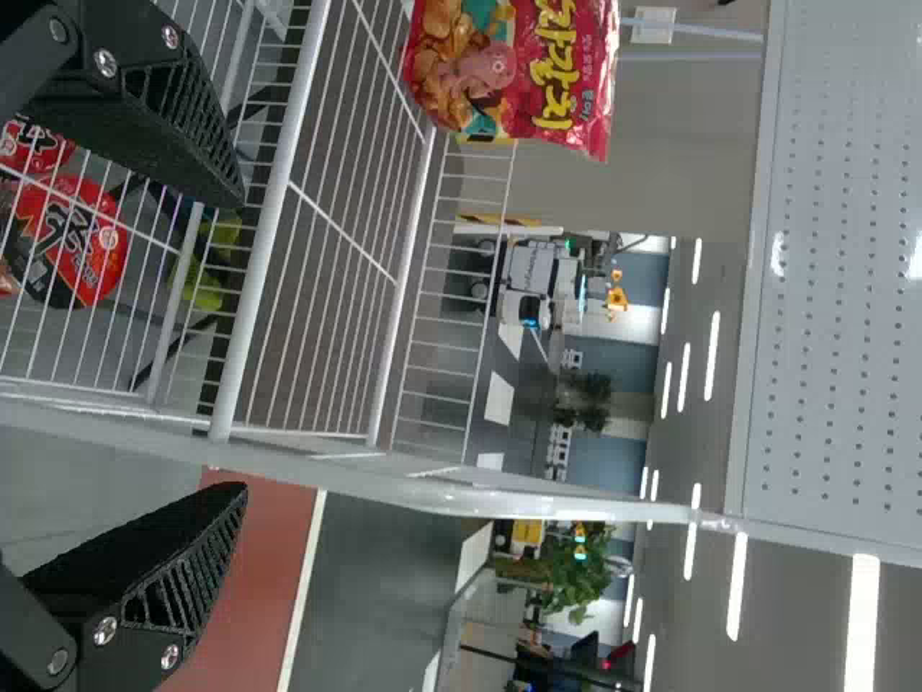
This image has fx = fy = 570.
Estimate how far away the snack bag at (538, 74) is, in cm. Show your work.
True span ≈ 21.8 cm
Endpoints: (402, 62), (614, 81)
Span in the image = √((614 − 402)² + (81 − 62)²) = 213 px
Depth = focal length × true span ÷ span in the image = 570 × 21.8 ÷ 213 = 58.3 cm
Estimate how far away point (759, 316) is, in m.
0.533
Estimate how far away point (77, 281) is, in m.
0.563
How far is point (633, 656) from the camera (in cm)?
549.9
